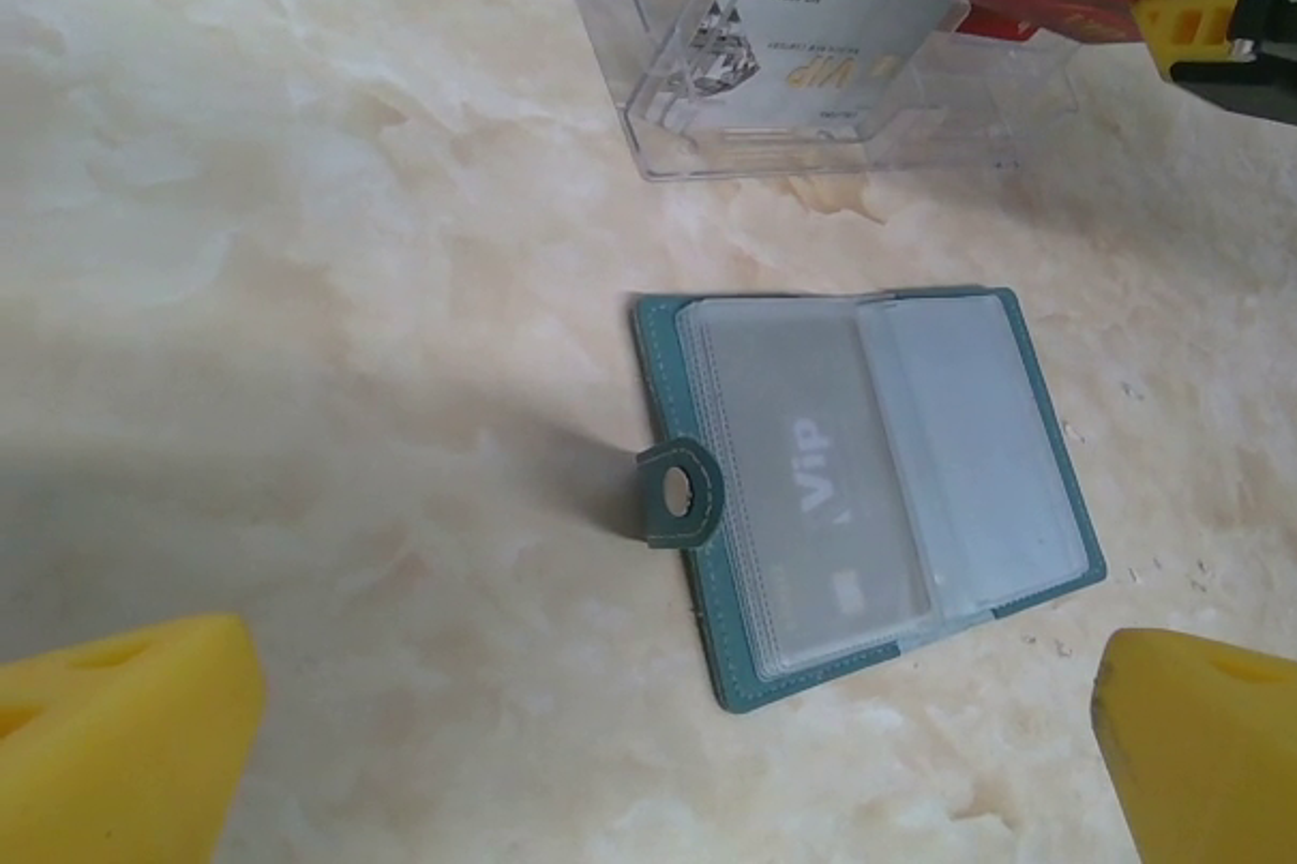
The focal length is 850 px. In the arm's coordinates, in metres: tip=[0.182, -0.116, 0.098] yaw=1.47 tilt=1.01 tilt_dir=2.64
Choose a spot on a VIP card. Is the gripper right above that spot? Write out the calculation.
VIP card: pixel (828, 502)
Spot straight below the gripper: (431, 697)
Error right in the picture: about 0.096 m
Error up in the picture: about 0.051 m
Picture right, in the arm's axes = (cos(yaw), sin(yaw)) = (cos(1.47), sin(1.47)) = (0.101, 0.995)
Picture up, in the arm's axes = (-sin(yaw), cos(yaw)) = (-0.995, 0.101)
Move = error right * picture right + error up * picture up = 0.096 * (0.101, 0.995) + 0.051 * (-0.995, 0.101) = (-0.041, 0.101) m
Target = tip + move = (0.182, -0.116) + (-0.041, 0.101) = (0.141, -0.015) m
Distance to move = sqrt((-0.041)^2 + 0.101^2) = 0.109 m
Lined up (within 0.02 m)? 0.109 >= 0.02, so no
